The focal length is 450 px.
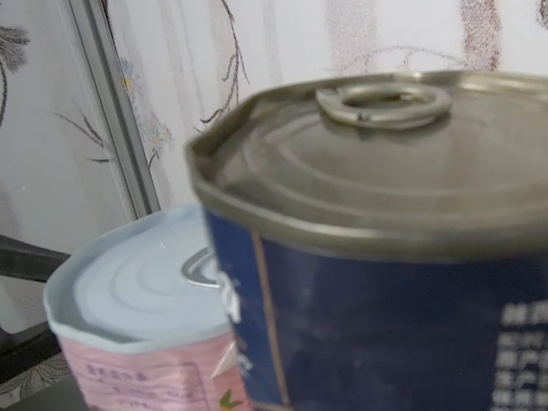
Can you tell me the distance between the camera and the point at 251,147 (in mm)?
73

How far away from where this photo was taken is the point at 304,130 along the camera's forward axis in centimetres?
7.7

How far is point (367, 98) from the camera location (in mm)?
89

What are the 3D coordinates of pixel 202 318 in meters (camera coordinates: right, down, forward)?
(-0.015, 0.025, 0.113)

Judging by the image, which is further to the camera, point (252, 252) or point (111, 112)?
point (111, 112)

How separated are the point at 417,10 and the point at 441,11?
1.9 cm

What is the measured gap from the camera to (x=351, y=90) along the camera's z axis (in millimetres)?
95

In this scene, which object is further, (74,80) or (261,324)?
(74,80)

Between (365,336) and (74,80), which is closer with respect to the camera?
(365,336)

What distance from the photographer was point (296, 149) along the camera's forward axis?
0.230 feet

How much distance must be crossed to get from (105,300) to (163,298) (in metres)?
0.015

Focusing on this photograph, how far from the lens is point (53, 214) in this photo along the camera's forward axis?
28.65 inches

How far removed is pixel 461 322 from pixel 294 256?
0.020 m

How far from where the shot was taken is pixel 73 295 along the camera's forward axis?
0.131 m

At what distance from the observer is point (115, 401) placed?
11.8cm

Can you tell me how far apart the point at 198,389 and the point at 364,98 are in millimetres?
74

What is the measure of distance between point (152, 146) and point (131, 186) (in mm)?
76

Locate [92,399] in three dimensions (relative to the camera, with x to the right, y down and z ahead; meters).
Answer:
(-0.043, 0.045, 0.121)

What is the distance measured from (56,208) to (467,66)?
60.9 cm

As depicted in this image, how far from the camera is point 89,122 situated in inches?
28.61

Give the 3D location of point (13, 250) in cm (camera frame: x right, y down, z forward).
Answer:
(-8.6, 1.6, 18.3)
